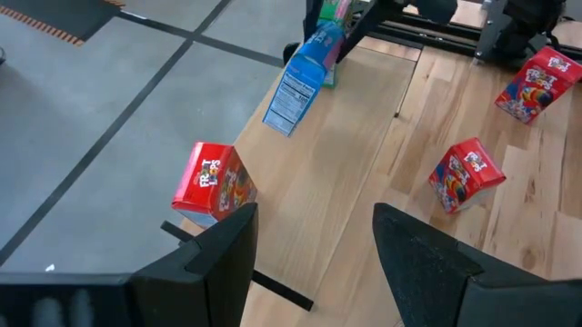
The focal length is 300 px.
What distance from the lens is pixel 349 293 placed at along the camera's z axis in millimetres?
464

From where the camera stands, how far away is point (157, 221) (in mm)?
1490

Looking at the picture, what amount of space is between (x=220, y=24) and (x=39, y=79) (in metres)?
1.34

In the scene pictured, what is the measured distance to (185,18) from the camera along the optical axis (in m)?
2.22

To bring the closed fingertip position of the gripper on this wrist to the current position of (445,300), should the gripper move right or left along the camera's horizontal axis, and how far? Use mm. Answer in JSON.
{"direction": "right", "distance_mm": 24}

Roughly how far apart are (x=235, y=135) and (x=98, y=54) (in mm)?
1345

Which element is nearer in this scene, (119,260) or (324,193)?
(324,193)

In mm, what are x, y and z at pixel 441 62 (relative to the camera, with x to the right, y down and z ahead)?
(336, -235, 660)

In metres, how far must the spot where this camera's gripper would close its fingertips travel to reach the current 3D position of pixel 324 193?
0.28

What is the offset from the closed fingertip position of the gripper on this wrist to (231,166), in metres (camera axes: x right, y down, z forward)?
(-0.072, -0.018, 0.191)

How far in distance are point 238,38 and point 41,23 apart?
170.5 cm

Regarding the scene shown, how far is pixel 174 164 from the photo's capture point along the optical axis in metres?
1.63

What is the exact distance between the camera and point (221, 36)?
2.08 meters

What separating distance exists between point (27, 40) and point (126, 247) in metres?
2.06

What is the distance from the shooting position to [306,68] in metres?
0.29

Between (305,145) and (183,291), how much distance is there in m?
0.38

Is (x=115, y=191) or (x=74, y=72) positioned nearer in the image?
(x=115, y=191)

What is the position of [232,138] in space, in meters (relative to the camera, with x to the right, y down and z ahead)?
(-0.343, -0.156, 1.672)

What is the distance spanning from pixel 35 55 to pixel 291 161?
2761 mm

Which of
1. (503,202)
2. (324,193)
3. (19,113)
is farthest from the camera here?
(19,113)

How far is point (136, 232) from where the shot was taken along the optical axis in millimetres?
1472

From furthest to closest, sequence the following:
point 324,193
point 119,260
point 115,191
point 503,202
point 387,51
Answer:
1. point 115,191
2. point 119,260
3. point 387,51
4. point 503,202
5. point 324,193

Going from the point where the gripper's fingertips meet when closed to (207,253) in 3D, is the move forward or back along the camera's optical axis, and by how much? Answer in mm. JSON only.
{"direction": "back", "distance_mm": 43}

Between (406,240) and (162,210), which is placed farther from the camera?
(162,210)

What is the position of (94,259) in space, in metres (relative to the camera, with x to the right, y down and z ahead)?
(-0.974, 0.458, 1.429)

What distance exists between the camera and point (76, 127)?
1.83 m

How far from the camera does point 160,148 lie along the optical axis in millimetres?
1692
